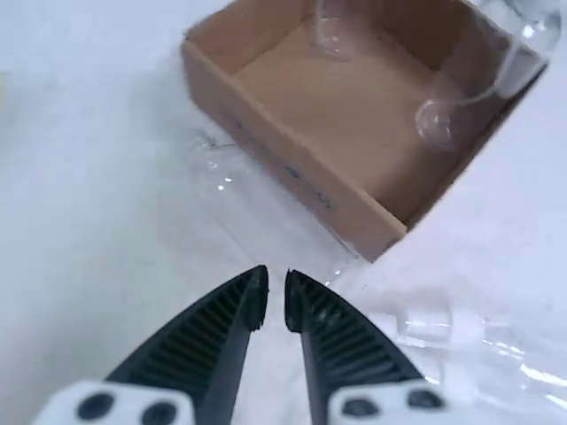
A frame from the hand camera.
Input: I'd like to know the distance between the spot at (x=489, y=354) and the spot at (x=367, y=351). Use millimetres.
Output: About 168 millimetres apart.
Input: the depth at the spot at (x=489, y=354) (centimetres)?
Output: Roughly 22.3 centimetres from the viewpoint.
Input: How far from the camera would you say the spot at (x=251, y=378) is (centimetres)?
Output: About 20.9 centimetres.
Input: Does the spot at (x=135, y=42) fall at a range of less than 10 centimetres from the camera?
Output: no
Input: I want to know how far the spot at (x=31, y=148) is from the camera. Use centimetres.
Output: Around 23.5 centimetres.
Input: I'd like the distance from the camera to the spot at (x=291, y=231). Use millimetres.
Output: It's roughly 239 millimetres from the lens.
